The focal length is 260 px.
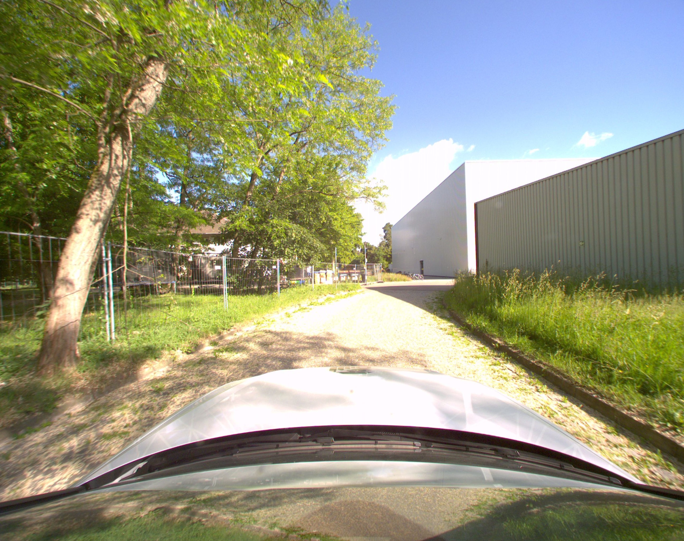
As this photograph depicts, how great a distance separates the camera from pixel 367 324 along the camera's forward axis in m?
6.80

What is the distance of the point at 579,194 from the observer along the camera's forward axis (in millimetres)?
9633

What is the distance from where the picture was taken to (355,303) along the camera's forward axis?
1127 centimetres

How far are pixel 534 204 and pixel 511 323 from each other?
9.27 m

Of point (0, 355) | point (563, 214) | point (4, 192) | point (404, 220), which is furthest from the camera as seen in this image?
point (404, 220)

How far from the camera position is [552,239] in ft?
35.9

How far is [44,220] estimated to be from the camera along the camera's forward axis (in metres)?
8.80

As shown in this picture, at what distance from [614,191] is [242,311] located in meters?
12.5

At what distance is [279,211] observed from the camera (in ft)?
43.0

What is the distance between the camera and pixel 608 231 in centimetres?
863

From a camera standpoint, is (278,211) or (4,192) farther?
(278,211)

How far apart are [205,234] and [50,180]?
40289 mm

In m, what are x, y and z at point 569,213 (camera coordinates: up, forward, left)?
(2.15, 10.07, -8.78)

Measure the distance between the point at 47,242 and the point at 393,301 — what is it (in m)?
12.8

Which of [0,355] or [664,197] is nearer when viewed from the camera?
[0,355]

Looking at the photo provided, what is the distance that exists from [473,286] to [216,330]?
25.2 feet

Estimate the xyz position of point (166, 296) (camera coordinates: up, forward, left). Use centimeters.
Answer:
(-154, 1468, 1031)

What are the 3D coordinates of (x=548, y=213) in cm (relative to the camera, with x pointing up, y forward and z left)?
(239, 1107, -874)

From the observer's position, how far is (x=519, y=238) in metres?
13.0

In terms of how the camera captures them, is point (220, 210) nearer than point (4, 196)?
No

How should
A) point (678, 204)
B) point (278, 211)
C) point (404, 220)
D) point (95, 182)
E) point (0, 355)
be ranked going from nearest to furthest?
1. point (95, 182)
2. point (0, 355)
3. point (678, 204)
4. point (278, 211)
5. point (404, 220)

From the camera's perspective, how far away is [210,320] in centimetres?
650

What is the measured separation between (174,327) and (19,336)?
378 centimetres
